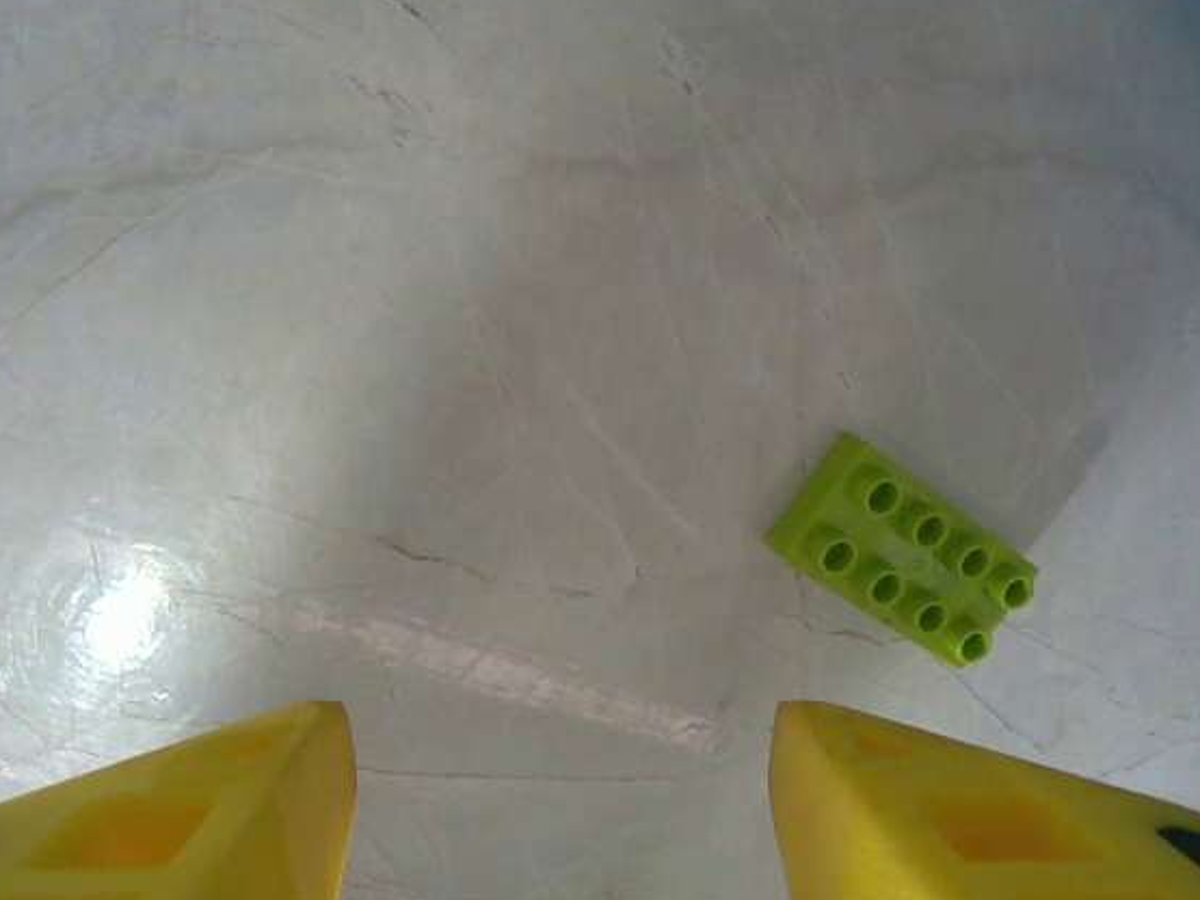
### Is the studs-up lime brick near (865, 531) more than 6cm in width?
no

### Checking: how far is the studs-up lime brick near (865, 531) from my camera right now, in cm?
around 18.8cm

